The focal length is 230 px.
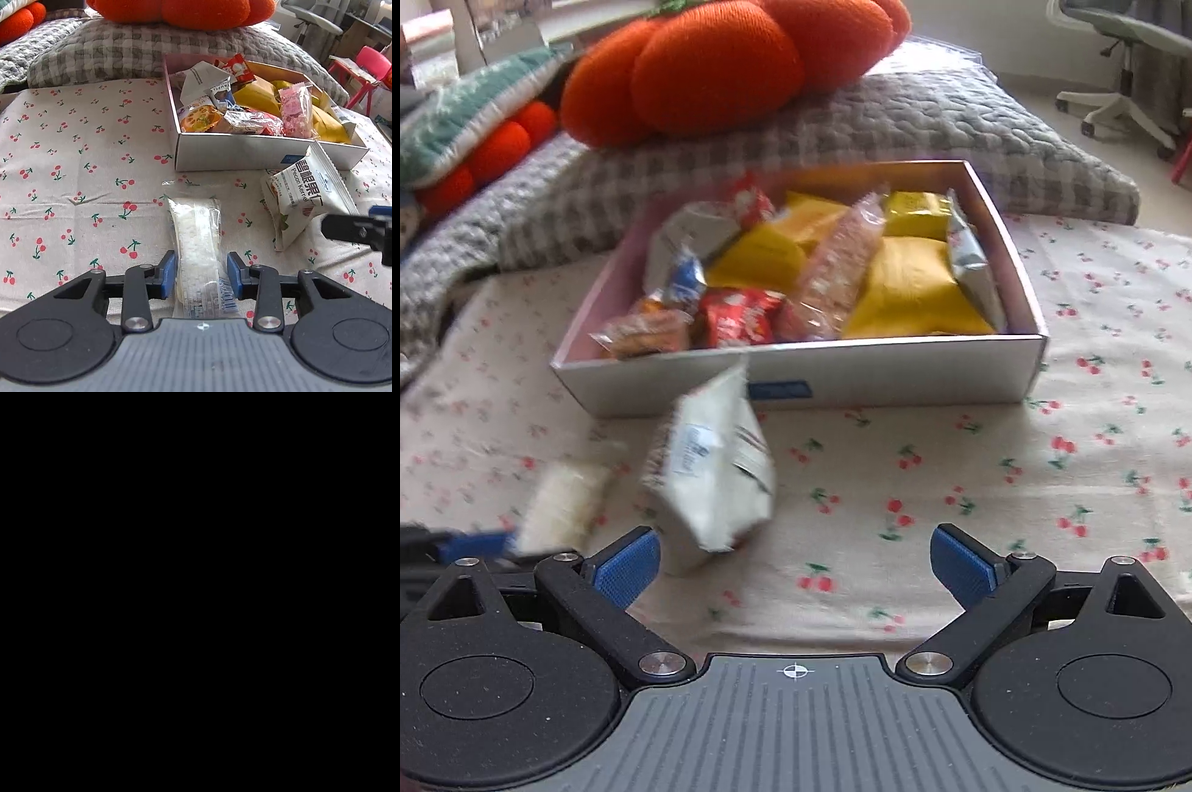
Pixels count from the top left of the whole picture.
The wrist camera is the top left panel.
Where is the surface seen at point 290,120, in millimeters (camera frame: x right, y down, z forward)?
(108, -88, 230)

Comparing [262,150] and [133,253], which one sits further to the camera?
[262,150]

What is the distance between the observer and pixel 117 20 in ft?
0.871

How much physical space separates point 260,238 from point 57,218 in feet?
0.585

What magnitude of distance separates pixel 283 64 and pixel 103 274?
0.423m

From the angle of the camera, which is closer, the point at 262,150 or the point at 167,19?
the point at 262,150

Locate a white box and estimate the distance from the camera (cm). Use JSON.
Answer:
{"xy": [234, 153], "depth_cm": 20.2}

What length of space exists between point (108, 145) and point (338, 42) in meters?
2.385

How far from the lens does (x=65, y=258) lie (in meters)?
0.151

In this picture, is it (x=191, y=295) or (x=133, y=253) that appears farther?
(x=133, y=253)

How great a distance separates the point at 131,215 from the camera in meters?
0.182

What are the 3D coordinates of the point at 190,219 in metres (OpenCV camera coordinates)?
(-0.004, 0.017, 0.163)

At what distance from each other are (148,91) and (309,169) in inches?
9.31

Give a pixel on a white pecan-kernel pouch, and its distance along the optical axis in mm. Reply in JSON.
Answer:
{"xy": [300, 196], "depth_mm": 160}

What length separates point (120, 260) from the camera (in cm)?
15.9

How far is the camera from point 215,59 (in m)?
0.296

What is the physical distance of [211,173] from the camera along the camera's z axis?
218mm

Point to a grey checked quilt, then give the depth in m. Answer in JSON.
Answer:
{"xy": [132, 51], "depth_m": 0.277}

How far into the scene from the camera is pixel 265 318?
60mm

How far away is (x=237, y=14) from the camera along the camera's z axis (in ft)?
0.839
